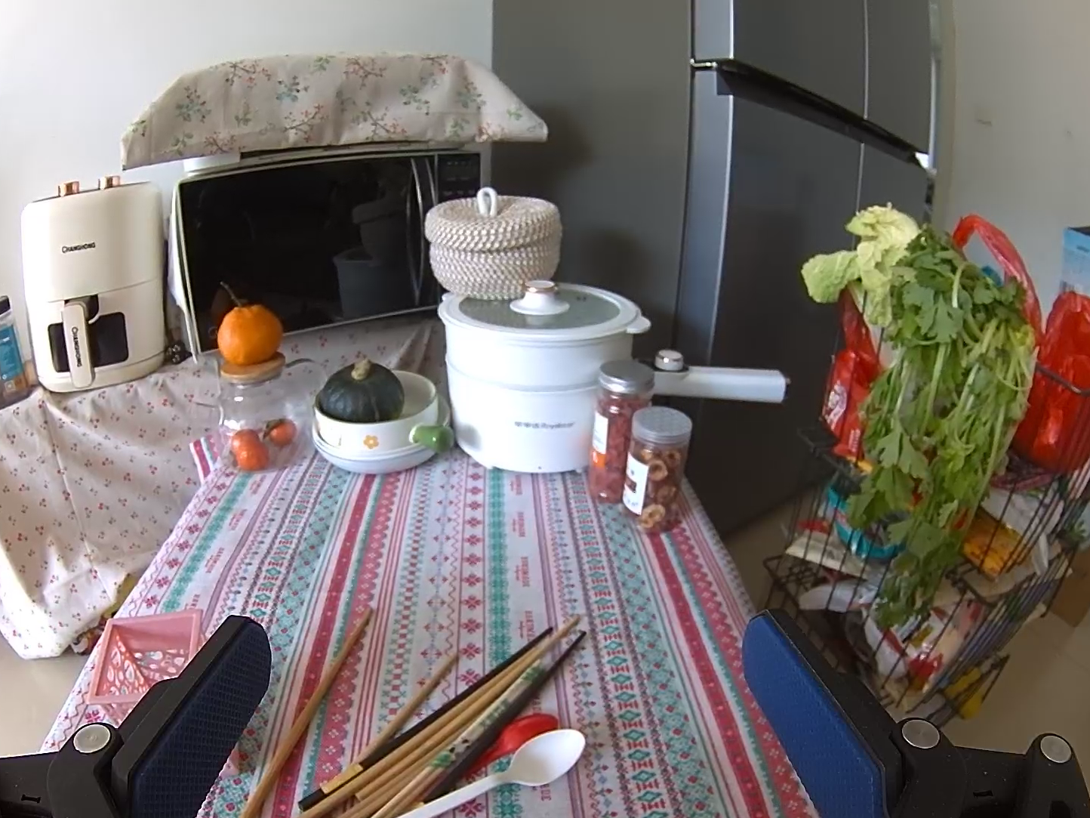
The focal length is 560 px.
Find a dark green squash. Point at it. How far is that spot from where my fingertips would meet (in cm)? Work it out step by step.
Where the fingertips would meet: at (515, 600), depth ≈ 12.9 cm
Dark green squash: at (363, 393), depth ≈ 63.5 cm
Forward = object depth - fingertip depth = 63.5 - 12.9 = 50.6 cm
Right of the fingertips ≈ -17.2 cm
Down from the fingertips ≈ -9.8 cm
Total distance = √(forward² + right² + down²) = √(50.6² + (-17.2)² + (-9.8)²) = 54.3 cm
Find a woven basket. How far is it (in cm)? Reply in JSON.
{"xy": [493, 242], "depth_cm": 60.9}
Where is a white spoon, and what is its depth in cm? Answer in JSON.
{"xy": [547, 754], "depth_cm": 33.5}
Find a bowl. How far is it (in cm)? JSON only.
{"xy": [422, 427], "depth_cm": 63.7}
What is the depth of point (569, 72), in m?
0.809
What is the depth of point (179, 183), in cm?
57.1
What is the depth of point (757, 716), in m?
0.355
